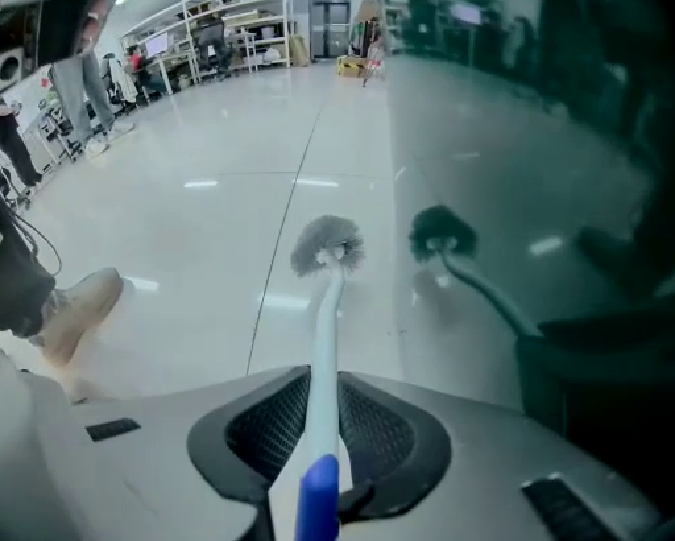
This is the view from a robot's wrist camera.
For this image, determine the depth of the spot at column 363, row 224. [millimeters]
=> I'd estimate 419mm.
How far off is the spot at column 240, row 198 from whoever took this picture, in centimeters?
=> Estimated at 44.6cm.
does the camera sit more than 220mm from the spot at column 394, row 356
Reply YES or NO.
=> YES.
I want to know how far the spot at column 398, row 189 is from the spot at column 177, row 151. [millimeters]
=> They're about 899mm apart.
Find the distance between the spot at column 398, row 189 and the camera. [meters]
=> Roughly 0.493m from the viewpoint.
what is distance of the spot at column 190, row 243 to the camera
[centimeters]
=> Roughly 37.4cm from the viewpoint.
